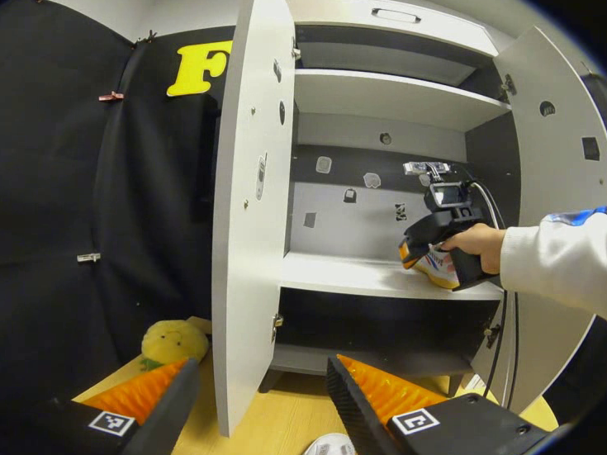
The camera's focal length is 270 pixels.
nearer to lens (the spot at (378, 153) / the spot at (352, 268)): spot at (352, 268)
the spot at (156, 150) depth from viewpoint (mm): 837
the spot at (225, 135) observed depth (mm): 191
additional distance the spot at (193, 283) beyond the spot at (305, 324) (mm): 281
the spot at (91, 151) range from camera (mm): 717
